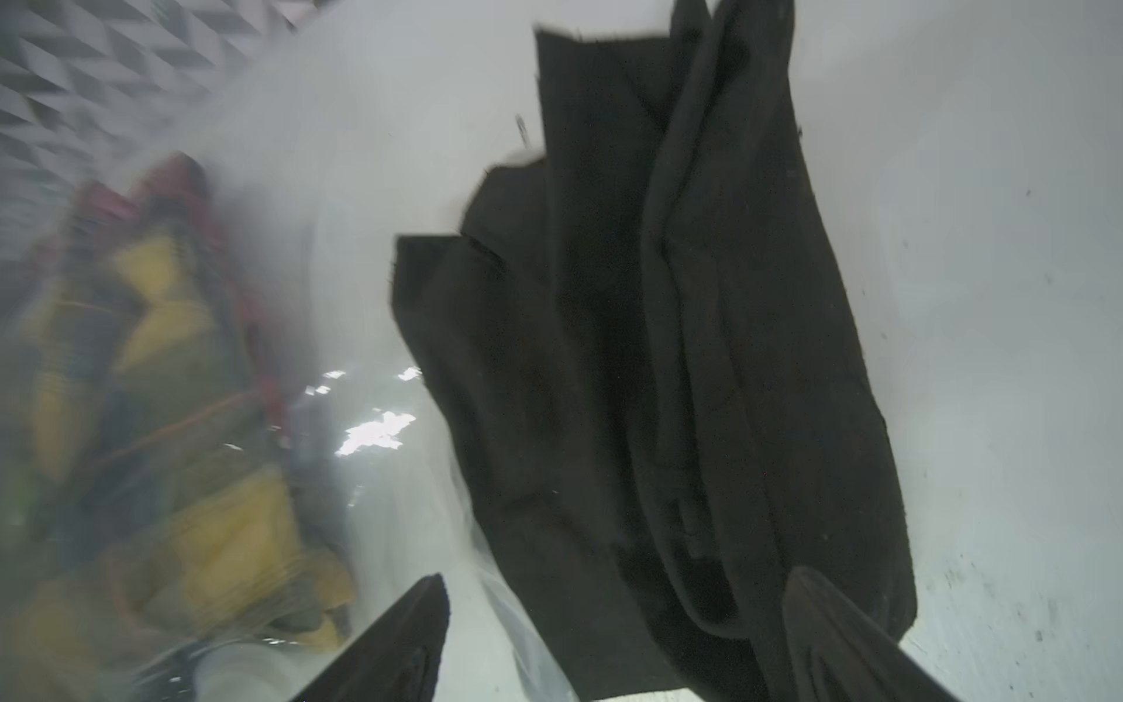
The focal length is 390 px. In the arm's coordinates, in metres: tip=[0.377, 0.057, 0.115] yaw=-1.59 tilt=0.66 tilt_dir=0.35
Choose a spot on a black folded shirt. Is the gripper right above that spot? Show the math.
Black folded shirt: at (668, 305)
Where the gripper would land: (628, 497)
Gap right in the picture: about 0.022 m
Gap up in the picture: about 0.075 m
Picture right, in the arm's axes = (cos(yaw), sin(yaw)) = (cos(-1.59), sin(-1.59)) = (-0.019, -1.000)
Picture up, in the arm's axes = (-sin(yaw), cos(yaw)) = (1.000, -0.019)
Move = gap right * picture right + gap up * picture up = 0.022 * (-0.019, -1.000) + 0.075 * (1.000, -0.019) = (0.075, -0.023) m
Target = tip + move = (0.377, 0.057) + (0.075, -0.023) = (0.452, 0.034) m
Length of the move = sqrt(0.075^2 + (-0.023)^2) = 0.078 m
Lined up (within 0.02 m)? 0.078 >= 0.02, so no
